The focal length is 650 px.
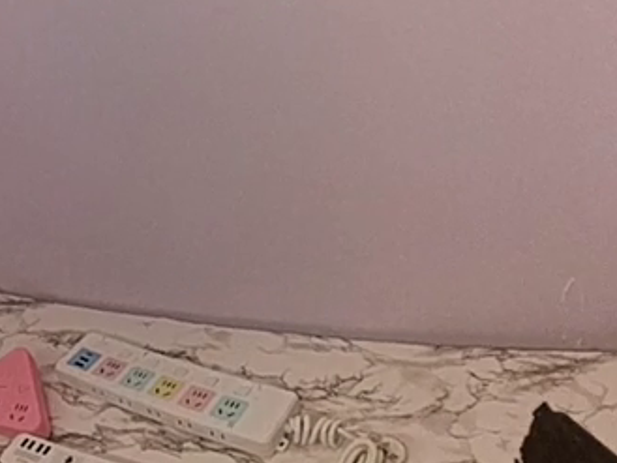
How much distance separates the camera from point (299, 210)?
750 mm

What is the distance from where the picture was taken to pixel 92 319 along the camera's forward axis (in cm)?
88.2

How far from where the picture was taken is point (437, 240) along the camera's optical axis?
2.391 ft

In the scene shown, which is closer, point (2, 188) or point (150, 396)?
point (150, 396)

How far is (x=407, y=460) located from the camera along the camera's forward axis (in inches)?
25.32

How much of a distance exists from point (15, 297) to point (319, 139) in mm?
564

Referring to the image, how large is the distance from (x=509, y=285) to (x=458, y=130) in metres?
0.20

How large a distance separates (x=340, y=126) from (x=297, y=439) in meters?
0.34

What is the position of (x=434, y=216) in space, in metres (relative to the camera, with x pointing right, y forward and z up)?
(0.140, 0.714, 0.015)

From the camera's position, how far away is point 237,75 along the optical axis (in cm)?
68.0

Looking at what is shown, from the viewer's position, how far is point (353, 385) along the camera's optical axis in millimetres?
747

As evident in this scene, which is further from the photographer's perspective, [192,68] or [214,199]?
[214,199]

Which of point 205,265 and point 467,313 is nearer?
point 467,313

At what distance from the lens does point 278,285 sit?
32.07 inches

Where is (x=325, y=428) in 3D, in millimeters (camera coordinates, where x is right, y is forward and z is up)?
(21, 676, -211)

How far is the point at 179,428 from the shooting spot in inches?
27.51

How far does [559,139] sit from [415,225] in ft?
0.61

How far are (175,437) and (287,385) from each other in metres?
0.15

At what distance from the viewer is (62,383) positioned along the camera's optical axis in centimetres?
77.2

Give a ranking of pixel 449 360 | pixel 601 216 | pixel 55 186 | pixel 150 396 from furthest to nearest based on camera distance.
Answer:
pixel 55 186 → pixel 449 360 → pixel 150 396 → pixel 601 216

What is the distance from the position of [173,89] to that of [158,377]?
0.34 m

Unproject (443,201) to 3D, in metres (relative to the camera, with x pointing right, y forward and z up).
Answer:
(0.148, 0.702, 0.031)

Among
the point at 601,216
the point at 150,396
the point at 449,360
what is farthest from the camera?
the point at 449,360
